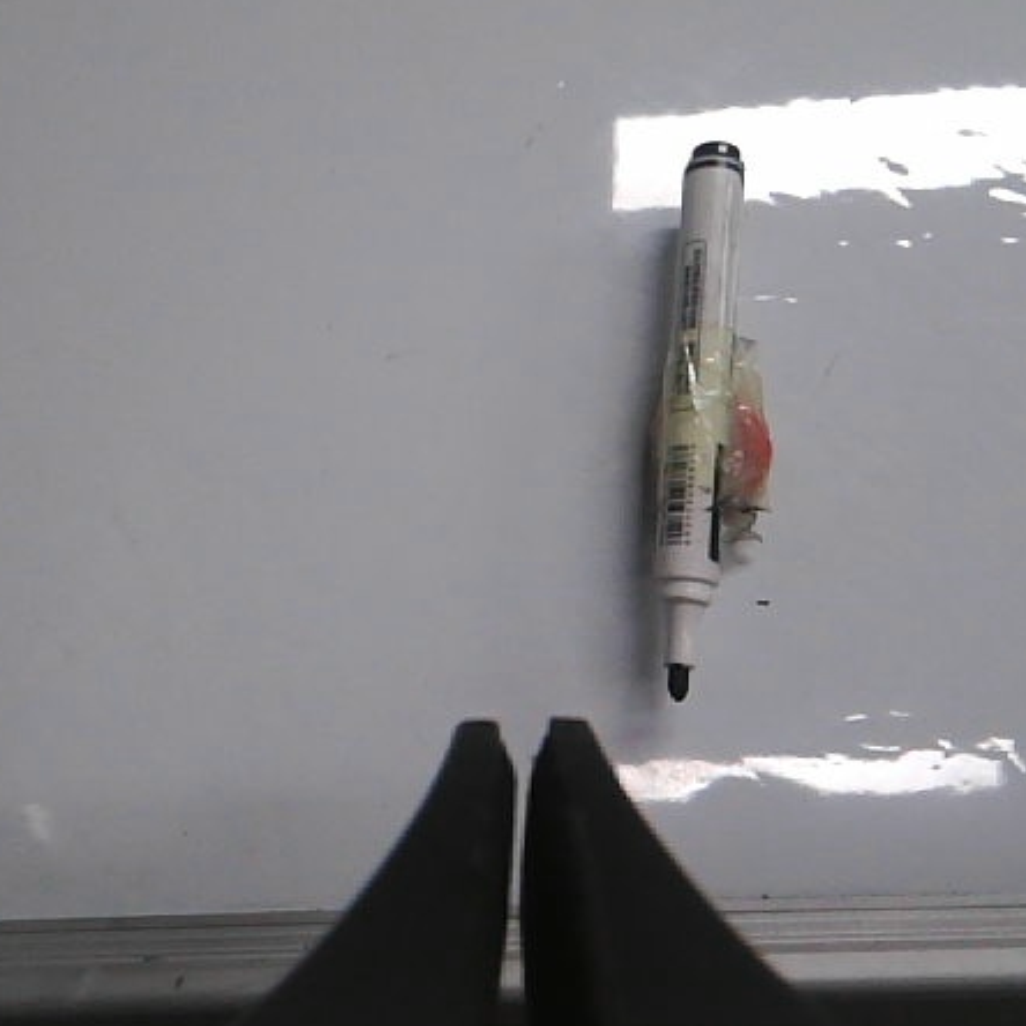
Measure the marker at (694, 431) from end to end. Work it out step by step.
Actual size ~ 13.6 cm
Endpoints: (674, 699), (717, 141)
Size in the image = sqrt((717 - 674)**2 + (699 - 141)**2) = 560 px
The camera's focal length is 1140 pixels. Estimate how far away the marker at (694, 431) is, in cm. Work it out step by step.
Distance = focal length * actual size / size in the image = 1140 * 13.6 / 560 = 27.7 cm
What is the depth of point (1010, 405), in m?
0.290
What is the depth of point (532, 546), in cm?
27.9
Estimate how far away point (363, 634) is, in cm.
27.2
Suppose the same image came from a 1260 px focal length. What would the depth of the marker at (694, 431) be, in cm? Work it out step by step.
Distance = focal length * actual size / size in the image = 1260 * 13.6 / 560 = 30.6 cm
